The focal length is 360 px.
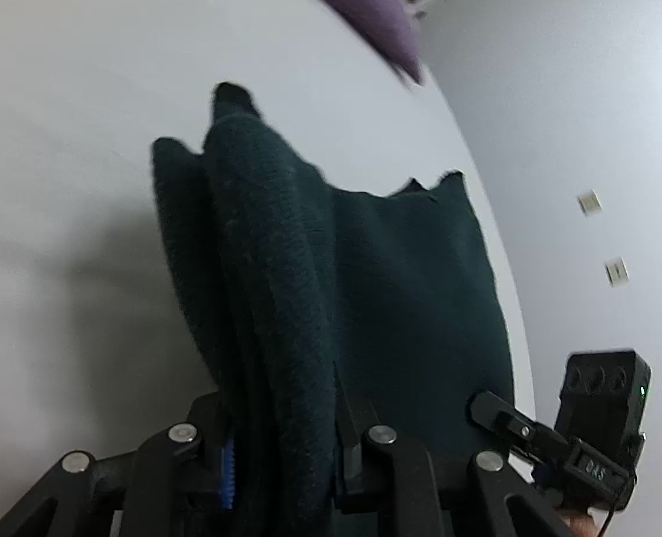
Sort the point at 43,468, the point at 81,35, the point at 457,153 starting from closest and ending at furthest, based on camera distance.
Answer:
the point at 43,468 → the point at 81,35 → the point at 457,153

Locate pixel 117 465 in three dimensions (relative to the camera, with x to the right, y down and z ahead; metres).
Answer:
(-0.047, 0.045, 0.063)

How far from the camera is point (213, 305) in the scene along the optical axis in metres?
0.096

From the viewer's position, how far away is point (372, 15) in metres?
0.611

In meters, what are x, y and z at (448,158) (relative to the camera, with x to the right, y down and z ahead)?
(0.264, -0.240, 0.751)

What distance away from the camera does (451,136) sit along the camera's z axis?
89.1cm

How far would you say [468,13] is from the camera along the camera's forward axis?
1.927 metres

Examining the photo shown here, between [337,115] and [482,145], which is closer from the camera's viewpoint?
[337,115]

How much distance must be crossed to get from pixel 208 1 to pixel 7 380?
0.389m

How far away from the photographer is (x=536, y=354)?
1.352m

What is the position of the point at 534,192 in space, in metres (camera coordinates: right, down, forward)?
(0.973, -0.353, 1.501)

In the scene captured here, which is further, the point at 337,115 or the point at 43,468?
the point at 337,115

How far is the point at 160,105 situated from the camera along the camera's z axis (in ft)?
0.688

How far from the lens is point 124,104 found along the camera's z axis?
7.35 inches

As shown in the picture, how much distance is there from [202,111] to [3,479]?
0.261 m

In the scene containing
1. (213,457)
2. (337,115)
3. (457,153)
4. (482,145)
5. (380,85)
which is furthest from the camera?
(482,145)

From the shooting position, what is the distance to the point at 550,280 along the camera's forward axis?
4.538ft

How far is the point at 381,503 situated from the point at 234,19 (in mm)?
425

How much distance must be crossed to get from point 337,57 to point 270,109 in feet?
0.895

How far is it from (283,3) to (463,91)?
5.855ft

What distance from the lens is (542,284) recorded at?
4.614 ft

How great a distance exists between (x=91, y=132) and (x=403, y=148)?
0.469 m

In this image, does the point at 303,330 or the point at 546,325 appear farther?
the point at 546,325
